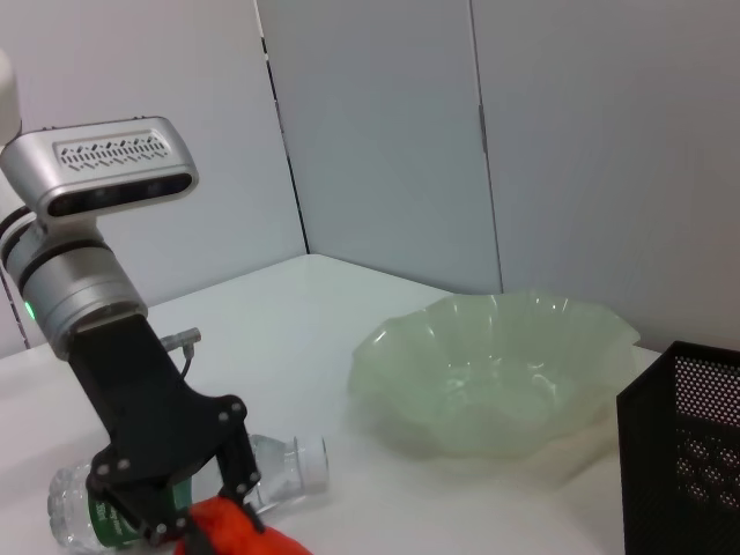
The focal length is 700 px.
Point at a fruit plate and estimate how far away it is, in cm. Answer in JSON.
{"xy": [497, 370], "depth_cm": 60.3}
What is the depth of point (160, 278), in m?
0.951
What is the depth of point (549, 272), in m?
0.693
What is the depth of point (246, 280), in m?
0.983
